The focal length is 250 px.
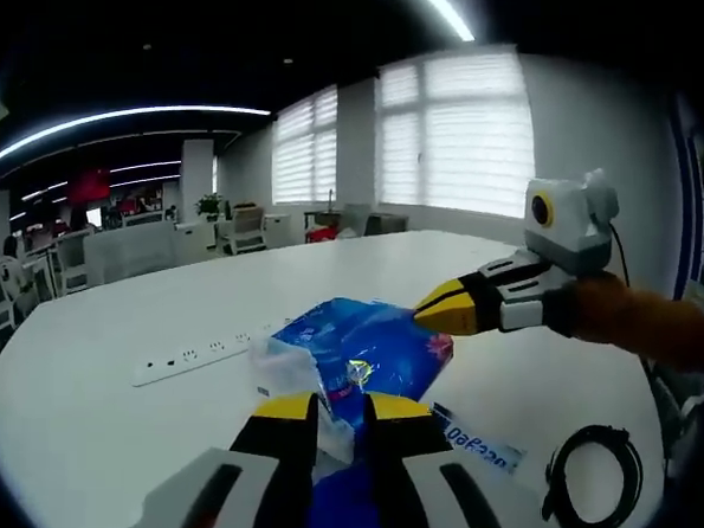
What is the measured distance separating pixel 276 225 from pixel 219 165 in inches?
169.05

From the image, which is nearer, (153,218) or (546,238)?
(546,238)

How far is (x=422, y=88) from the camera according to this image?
6.930 feet

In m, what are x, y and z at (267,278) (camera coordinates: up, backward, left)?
(-0.035, -0.598, 0.208)

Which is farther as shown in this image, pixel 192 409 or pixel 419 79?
pixel 419 79

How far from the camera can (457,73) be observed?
179.6cm

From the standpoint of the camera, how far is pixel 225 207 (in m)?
3.082

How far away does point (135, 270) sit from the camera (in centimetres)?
72.4

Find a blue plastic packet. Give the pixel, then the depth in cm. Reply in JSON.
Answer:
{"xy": [369, 343], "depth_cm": 14.8}

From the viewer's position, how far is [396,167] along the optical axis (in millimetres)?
2566

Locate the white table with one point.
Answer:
(79, 452)

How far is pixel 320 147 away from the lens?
3.402 m

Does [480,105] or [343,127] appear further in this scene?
[343,127]

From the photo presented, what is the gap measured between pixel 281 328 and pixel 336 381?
270 mm

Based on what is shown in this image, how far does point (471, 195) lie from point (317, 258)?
1827 millimetres

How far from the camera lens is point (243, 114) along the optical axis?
4204mm

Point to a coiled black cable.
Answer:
[591,480]

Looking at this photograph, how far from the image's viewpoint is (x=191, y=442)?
0.477ft

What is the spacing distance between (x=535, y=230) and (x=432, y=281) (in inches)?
17.60

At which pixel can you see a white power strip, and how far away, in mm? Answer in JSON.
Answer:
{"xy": [204, 355], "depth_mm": 276}

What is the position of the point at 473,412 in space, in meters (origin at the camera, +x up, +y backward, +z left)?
(-0.147, -0.198, -0.124)
